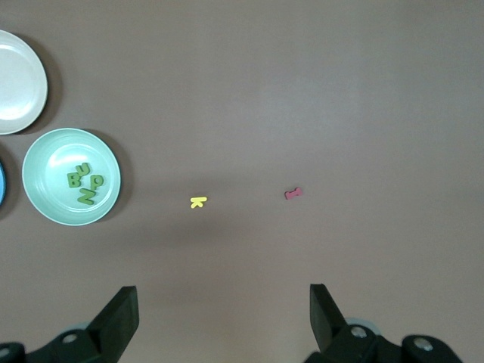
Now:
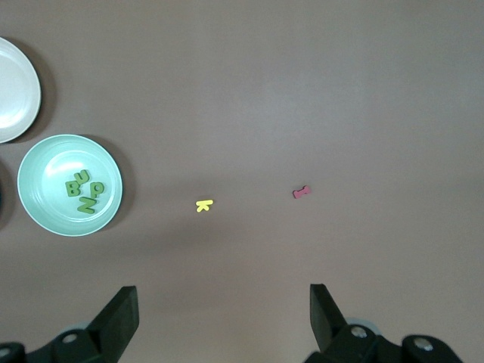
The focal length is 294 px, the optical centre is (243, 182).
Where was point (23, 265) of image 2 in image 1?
[24, 250]
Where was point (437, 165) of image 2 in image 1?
[429, 173]
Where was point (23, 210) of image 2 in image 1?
[26, 198]
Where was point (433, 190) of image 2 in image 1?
[424, 198]
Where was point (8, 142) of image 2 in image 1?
[16, 133]
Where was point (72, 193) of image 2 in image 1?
[73, 185]
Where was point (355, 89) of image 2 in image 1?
[350, 95]
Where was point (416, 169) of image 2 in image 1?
[408, 176]
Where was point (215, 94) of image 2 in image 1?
[213, 95]
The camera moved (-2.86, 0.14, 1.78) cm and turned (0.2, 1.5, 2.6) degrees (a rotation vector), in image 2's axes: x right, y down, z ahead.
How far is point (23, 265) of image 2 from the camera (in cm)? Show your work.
In image 1: (24, 250)
Lens distortion: small
With the camera's turn undone = (24, 250) rotated by (-0.2, -1.5, -2.6) degrees = (15, 263)
Parallax in x = 15 - 23 = -8 px, too small to triangulate
Depth by eye ~ 60.3 cm
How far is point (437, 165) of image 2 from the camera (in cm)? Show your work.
In image 1: (429, 173)
Lens distortion: small
With the camera's turn undone = (429, 173) rotated by (-0.2, -1.5, -2.6) degrees = (418, 166)
Parallax in x = 418 - 437 = -19 px
Pixels from centre = 418 - 243 = 175 px
Depth = (focal length * move right - pixels from centre * move ahead) / parallax = (294 * (-2.86) - 175 * 1.78) / (-19) = (-840.84 - 311.5) / (-19) = -1152.34 / (-19) = 60.6 cm
